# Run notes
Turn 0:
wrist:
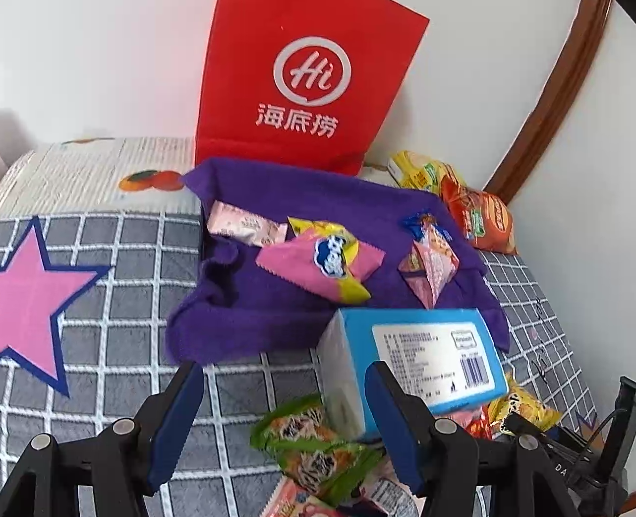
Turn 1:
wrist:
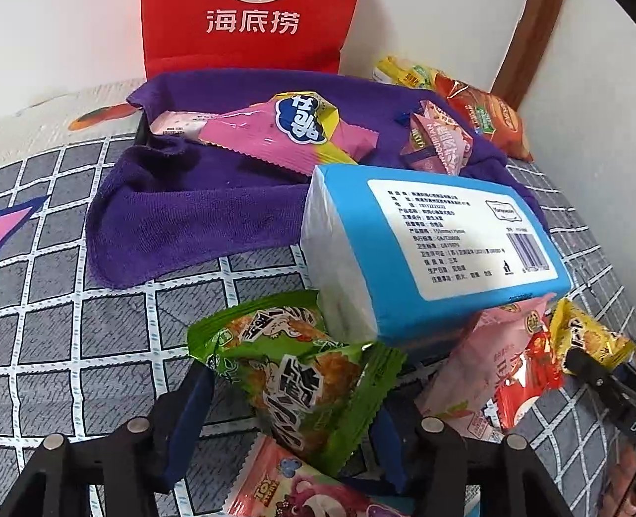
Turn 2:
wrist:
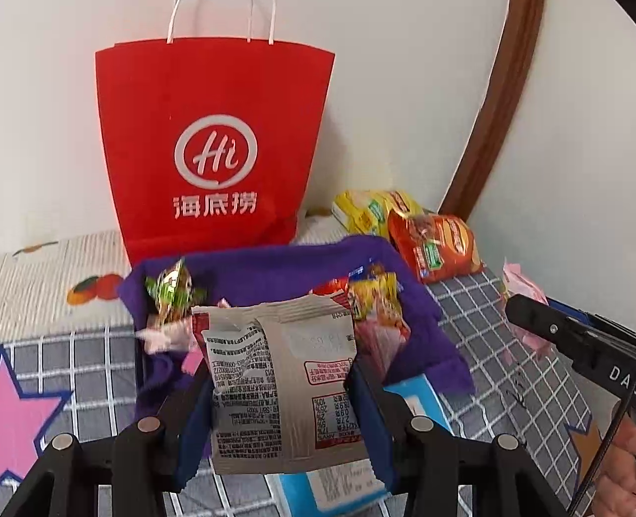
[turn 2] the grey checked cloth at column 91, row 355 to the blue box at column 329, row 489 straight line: 26 cm.
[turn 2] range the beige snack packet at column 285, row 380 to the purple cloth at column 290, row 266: 28 cm.
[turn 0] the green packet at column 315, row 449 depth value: 15 cm.
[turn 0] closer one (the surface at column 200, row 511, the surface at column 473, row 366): The surface at column 200, row 511.
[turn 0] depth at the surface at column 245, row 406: 19 cm.
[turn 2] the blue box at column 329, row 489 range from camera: 17 cm.
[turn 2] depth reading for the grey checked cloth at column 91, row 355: 23 cm.
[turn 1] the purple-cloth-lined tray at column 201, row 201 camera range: 14 cm.
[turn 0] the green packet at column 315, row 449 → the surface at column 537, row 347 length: 40 cm.
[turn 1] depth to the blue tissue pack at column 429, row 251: 12 cm.
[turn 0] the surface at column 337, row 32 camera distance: 25 cm.
